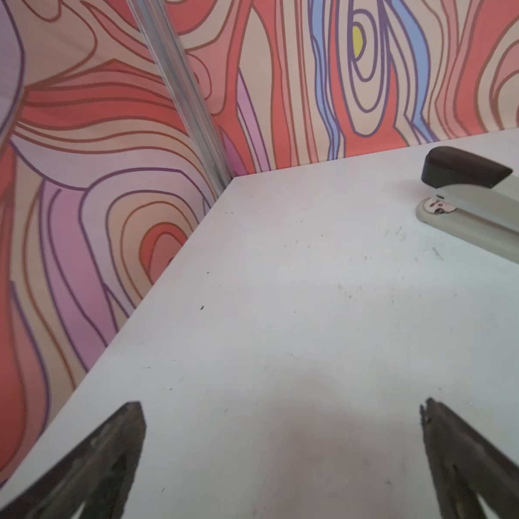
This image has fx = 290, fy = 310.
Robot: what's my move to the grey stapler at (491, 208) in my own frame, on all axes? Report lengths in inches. right 6, then up 1, then forward 6
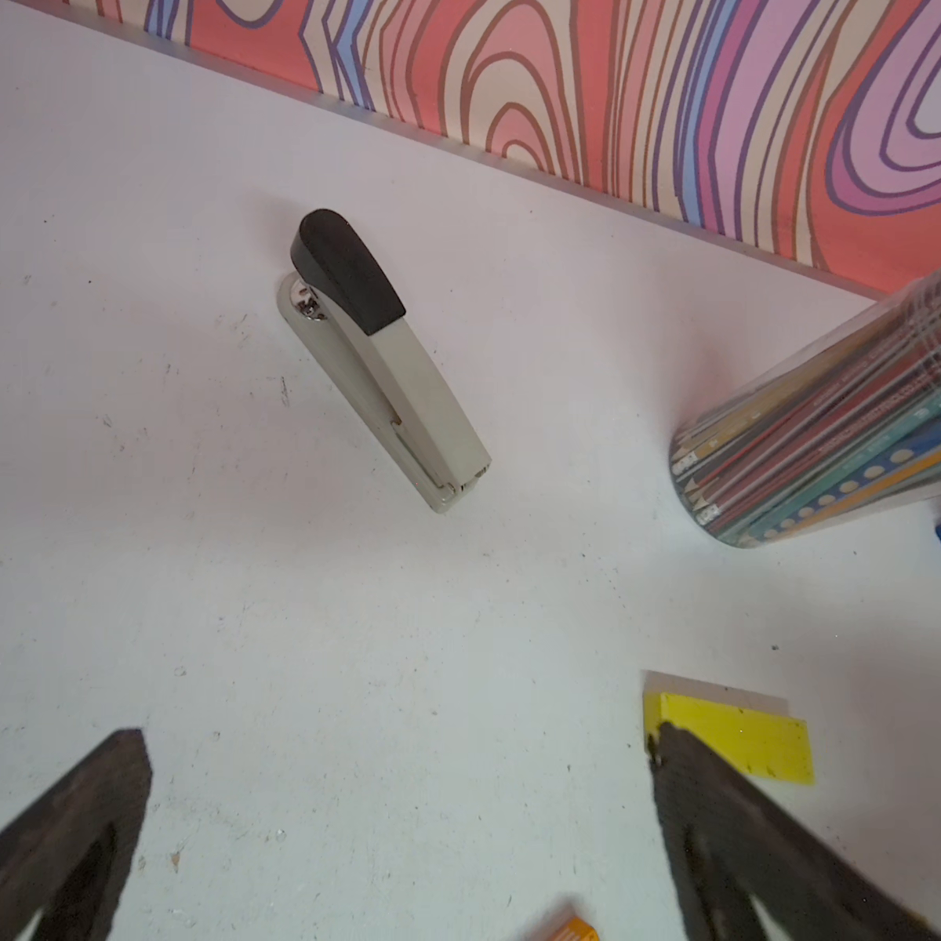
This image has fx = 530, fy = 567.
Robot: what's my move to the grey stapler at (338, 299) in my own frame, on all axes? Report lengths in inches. left 1, then up 2, then forward 7
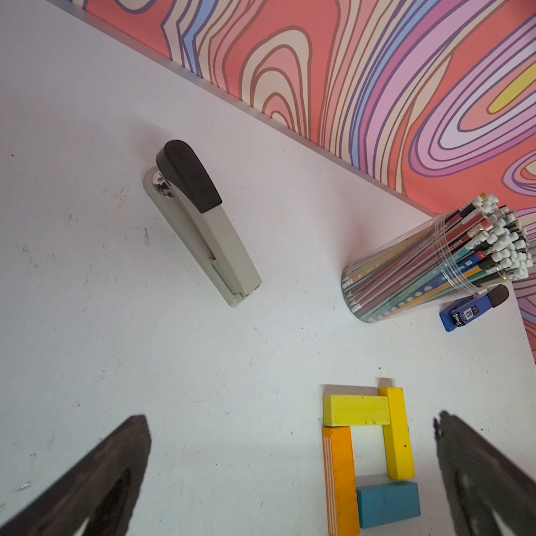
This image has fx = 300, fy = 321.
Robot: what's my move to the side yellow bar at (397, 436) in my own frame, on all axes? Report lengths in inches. right 5, then down 9, then forward 6
